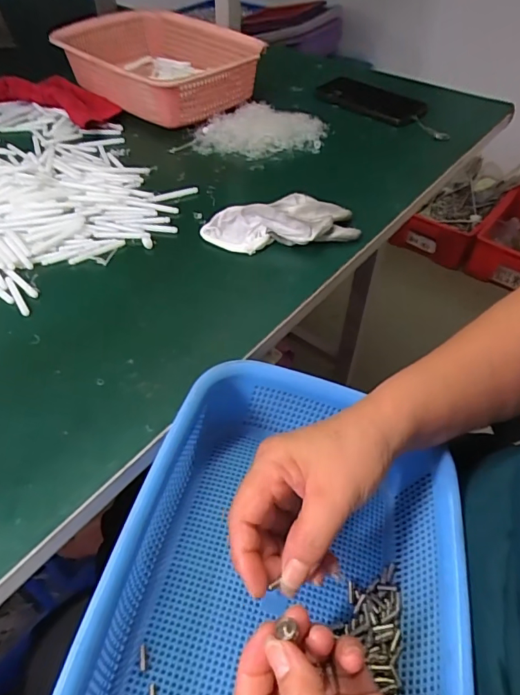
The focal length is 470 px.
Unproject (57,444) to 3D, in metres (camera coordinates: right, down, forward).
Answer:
(-0.145, 0.069, 0.334)

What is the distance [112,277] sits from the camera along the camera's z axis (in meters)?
0.458

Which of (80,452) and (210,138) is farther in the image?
(210,138)

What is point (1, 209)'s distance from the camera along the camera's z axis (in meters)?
0.507

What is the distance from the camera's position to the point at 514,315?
343 millimetres

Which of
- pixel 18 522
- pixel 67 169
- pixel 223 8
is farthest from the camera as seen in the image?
pixel 223 8

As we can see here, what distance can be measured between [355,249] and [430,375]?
192 mm

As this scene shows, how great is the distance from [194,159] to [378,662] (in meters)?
0.553

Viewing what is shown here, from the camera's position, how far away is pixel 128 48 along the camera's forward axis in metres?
0.751

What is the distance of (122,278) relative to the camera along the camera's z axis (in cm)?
45.8

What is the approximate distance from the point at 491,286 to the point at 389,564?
133.2 cm

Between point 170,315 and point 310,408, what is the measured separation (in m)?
0.149

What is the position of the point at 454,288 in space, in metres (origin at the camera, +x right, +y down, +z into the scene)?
(0.609, -0.183, 1.460)

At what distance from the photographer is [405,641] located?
1.028ft

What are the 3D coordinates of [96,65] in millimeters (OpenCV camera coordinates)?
(-218, -377, 621)

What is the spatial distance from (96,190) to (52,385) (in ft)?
0.850

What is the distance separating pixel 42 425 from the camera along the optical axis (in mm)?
345

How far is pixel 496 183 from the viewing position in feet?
5.089

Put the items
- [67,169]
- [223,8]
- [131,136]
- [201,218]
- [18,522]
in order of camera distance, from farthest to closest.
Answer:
[223,8]
[131,136]
[67,169]
[201,218]
[18,522]

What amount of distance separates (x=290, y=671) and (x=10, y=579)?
0.171 m

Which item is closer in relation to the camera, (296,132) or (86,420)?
(86,420)

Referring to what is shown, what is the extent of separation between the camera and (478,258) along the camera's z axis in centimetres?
145.7

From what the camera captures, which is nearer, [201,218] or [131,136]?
[201,218]
